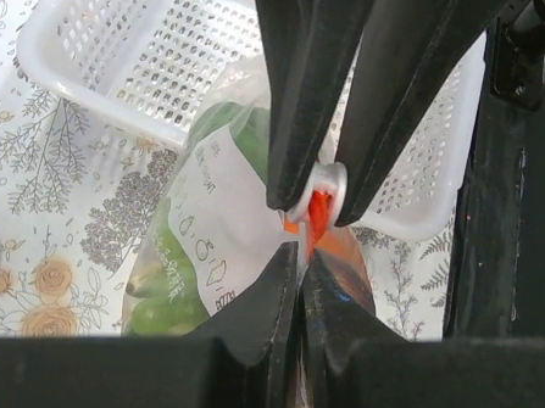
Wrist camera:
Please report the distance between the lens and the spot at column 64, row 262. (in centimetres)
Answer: Approx. 40.2 cm.
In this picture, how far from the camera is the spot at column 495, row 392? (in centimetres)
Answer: Approx. 3.1 cm.
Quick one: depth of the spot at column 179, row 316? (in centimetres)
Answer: Approx. 19.2 cm.
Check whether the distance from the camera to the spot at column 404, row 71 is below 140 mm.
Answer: Yes.
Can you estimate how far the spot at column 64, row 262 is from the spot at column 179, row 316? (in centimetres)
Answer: Approx. 24.9 cm.
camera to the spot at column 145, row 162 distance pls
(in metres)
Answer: Approx. 0.445 m.
